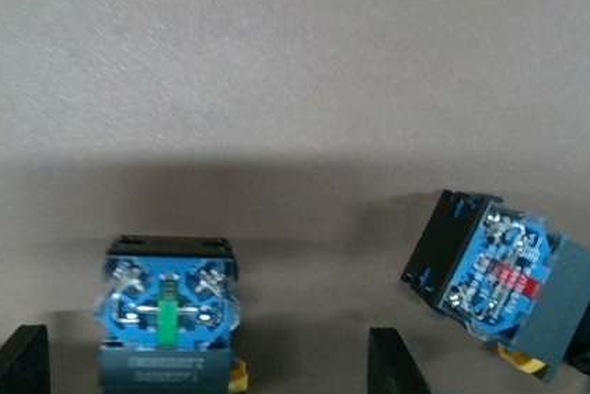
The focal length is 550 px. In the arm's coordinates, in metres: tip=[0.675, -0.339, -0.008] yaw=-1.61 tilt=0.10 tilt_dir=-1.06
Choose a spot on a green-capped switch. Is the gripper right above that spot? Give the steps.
Green-capped switch: at (554, 303)
Going straight down, the gripper lands at: (209, 339)
Error right in the image ~ 0.090 m
Error up in the image ~ 0.017 m
Image right, in the arm's axes = (cos(yaw), sin(yaw)) = (cos(-1.61), sin(-1.61)) = (-0.039, -0.999)
Image up, in the arm's axes = (-sin(yaw), cos(yaw)) = (0.999, -0.039)
Move = error right * image right + error up * image up = 0.090 * (-0.039, -0.999) + 0.017 * (0.999, -0.039) = (0.013, -0.091) m
New position = tip + move = (0.675, -0.339) + (0.013, -0.091) = (0.688, -0.430) m
Length of the move = sqrt(0.013**2 + (-0.091)**2) = 0.092 m
Lined up (within 0.02 m)? 0.092 >= 0.02, so no
